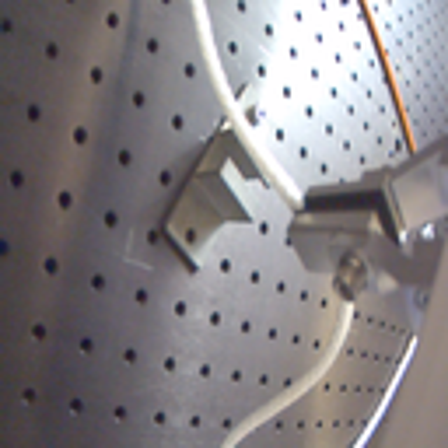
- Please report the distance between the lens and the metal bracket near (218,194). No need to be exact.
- 0.20m.
